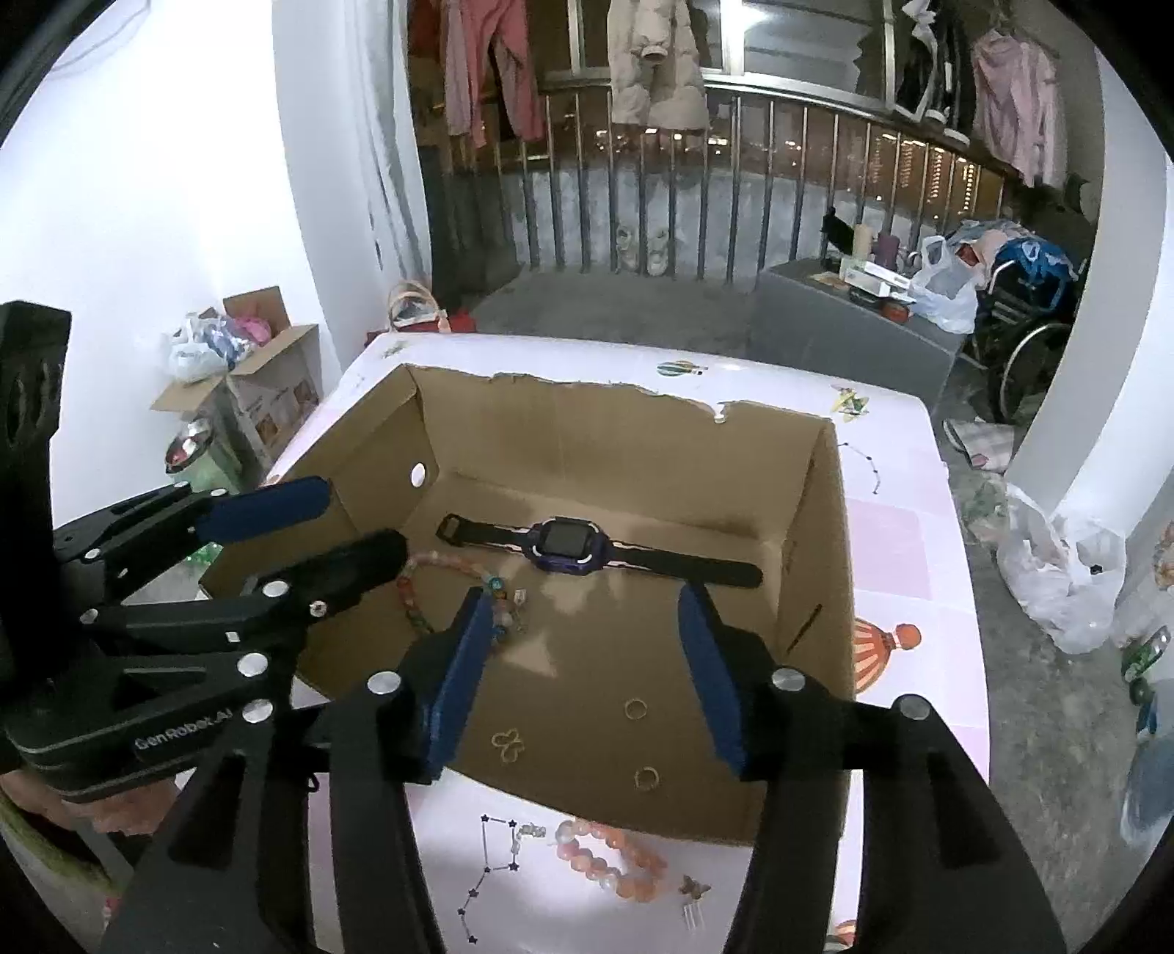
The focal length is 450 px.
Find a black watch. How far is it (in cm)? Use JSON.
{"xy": [560, 544], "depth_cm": 30.1}
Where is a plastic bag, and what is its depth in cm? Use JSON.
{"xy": [943, 293], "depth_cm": 77.0}
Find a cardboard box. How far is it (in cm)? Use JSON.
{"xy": [507, 448], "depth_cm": 32.8}
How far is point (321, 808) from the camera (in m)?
0.18
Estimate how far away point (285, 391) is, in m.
1.14
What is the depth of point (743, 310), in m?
1.75
